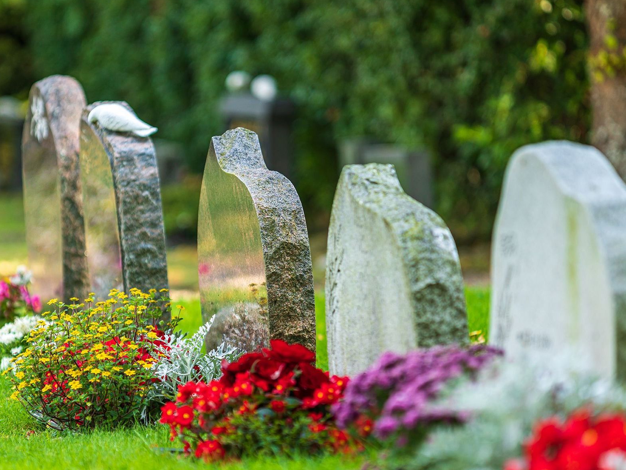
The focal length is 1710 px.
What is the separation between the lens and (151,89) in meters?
35.5

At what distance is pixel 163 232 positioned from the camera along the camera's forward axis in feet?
33.1

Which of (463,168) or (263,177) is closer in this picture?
(263,177)

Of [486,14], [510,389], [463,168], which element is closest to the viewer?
[510,389]

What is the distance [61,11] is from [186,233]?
13.8m

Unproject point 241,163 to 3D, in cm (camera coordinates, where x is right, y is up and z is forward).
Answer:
(-38, 38, 913)

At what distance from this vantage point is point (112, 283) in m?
10.7

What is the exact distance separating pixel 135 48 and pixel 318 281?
16.1 m

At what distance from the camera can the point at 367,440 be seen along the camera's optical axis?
6.14 metres

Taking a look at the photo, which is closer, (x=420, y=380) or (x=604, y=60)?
(x=420, y=380)

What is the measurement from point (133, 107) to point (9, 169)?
11169mm

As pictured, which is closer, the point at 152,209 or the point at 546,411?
the point at 546,411

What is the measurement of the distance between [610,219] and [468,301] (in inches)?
302

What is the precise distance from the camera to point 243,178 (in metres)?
8.69

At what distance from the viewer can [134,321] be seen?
30.3ft

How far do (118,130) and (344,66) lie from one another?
1432cm

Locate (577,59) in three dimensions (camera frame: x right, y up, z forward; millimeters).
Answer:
(2760, 1827, 17856)

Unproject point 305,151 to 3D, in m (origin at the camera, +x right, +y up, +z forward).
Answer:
(-0.11, 1.37, 28.00)

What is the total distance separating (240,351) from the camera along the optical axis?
8.71m

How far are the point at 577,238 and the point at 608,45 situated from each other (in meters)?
9.33

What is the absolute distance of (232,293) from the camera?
29.4 ft

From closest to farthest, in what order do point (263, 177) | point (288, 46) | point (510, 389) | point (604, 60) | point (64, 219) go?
point (510, 389), point (263, 177), point (64, 219), point (604, 60), point (288, 46)

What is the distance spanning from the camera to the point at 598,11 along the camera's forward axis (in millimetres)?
14723
